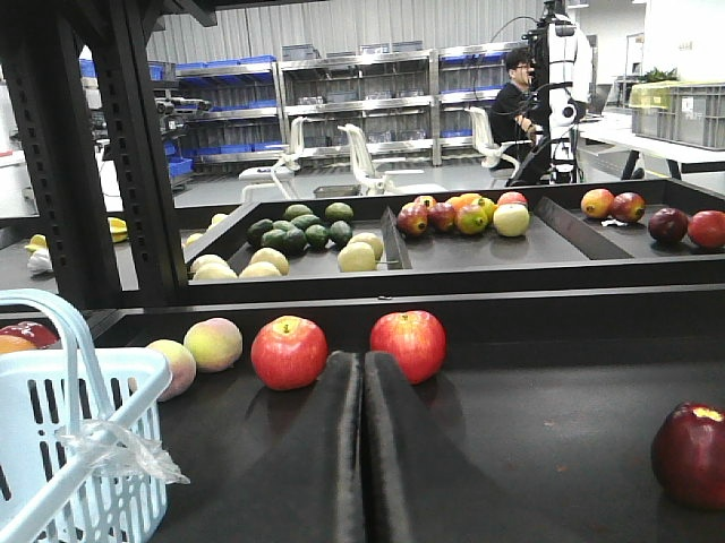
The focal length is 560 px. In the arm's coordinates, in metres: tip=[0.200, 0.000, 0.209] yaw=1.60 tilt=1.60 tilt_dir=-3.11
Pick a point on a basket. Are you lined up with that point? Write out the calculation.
Basket: pixel (57, 498)
Spot straight below the gripper: below the image
Offset right in the image ≈ -0.187 m
Offset up in the image ≈ 0.169 m
Image right, in the arm's axes = (cos(yaw), sin(yaw)) = (cos(1.60), sin(1.60)) = (-0.029, 1.000)
Image up, in the arm's axes = (-sin(yaw), cos(yaw)) = (-1.000, -0.029)
Move = offset right × image right + offset up × image up = -0.187 × (-0.029, 1.000) + 0.169 × (-1.000, -0.029) = (-0.164, -0.192) m
Goal = tip + move = (0.200, 0.000) + (-0.164, -0.192) = (0.036, -0.192) m
Distance to move = √((-0.164)² + (-0.192)²) = 0.253 m
Lined up (within 0.02 m)? 0.253 ≥ 0.02, so no
